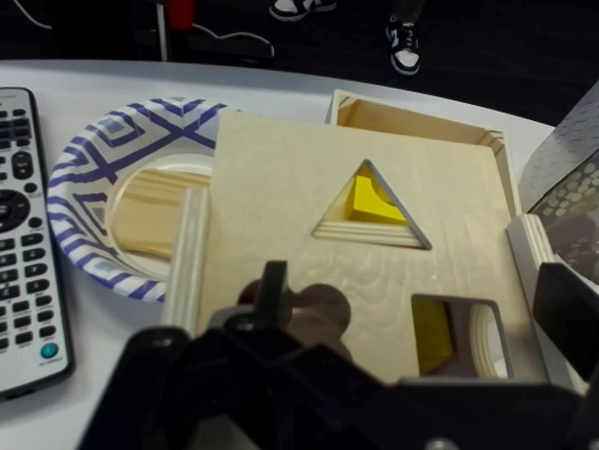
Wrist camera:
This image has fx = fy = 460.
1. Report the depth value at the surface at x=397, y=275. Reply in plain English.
About 0.161 m from the camera.
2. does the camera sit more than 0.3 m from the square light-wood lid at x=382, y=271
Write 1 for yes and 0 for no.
0
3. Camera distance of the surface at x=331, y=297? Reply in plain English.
Depth: 0.154 m.
